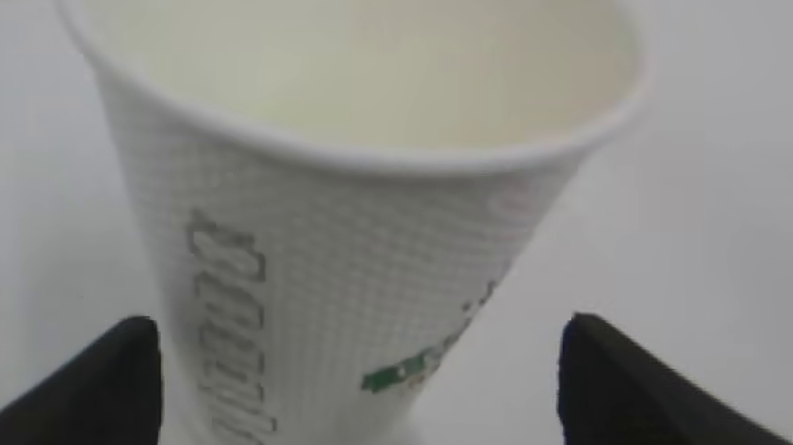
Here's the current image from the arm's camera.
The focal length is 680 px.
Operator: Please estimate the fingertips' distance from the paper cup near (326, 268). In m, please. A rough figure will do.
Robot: 0.04 m
